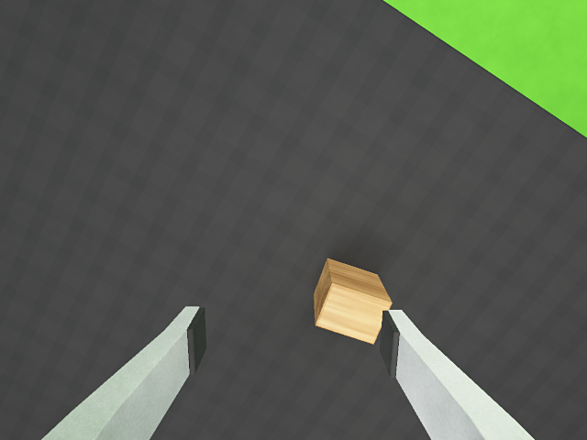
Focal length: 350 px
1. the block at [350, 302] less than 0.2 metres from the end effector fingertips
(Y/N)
Y
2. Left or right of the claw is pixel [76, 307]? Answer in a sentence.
Pixel [76, 307] lies to the gripper's left.
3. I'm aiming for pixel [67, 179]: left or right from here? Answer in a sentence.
With respect to the fingers, pixel [67, 179] is located on the left.
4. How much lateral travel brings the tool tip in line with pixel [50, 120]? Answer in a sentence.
The TCP must translate sideways to align with pixel [50, 120], by 203 millimetres left.
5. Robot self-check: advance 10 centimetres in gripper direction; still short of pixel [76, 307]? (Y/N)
Y
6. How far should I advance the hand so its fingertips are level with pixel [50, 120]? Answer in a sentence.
Projected onto the approach axis, the distance from the fingertips to pixel [50, 120] comes to 169 millimetres.
